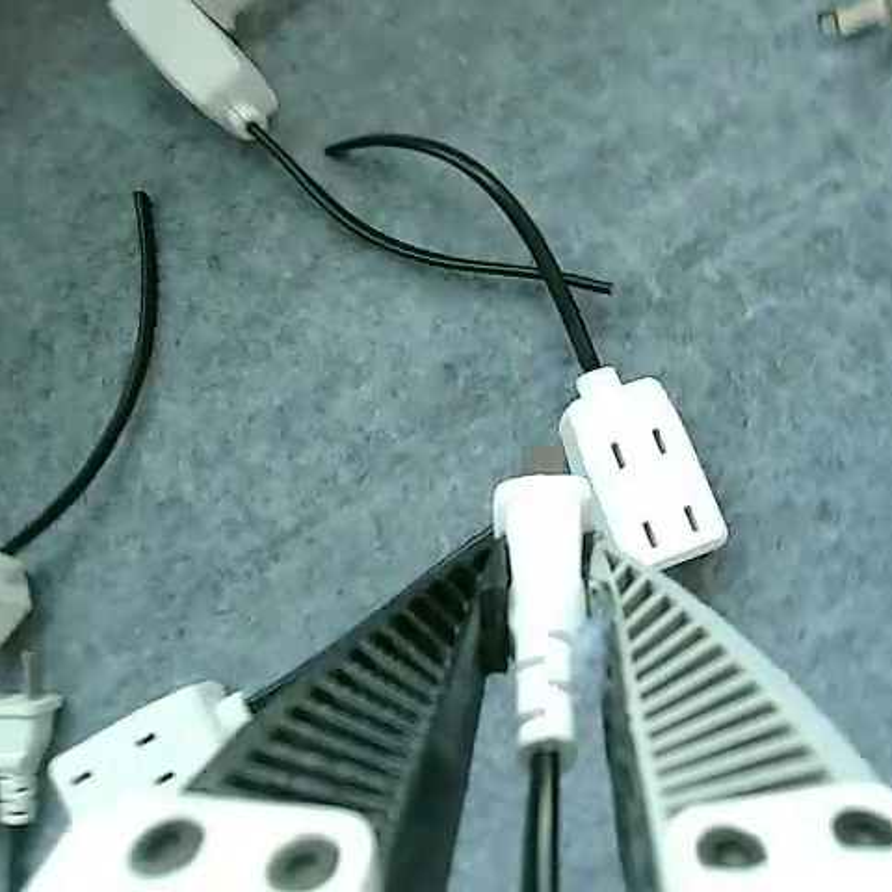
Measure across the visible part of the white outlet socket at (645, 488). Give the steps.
Physical size ≈ 5.9 cm
Endpoints: (594, 372), (679, 564)
Size in pixels = √((679 − 594)² + (564 − 372)²) = 210 px
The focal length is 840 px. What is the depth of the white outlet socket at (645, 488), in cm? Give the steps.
Distance from the camera = focal length × physical size ÷ size in pixels = 840 × 5.9 ÷ 210 = 23.6 cm
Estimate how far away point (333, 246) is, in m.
0.29
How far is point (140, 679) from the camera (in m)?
0.28
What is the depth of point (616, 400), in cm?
23.9
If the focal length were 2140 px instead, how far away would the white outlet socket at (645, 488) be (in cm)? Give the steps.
Distance from the camera = focal length × physical size ÷ size in pixels = 2140 × 5.9 ÷ 210 = 60.1 cm
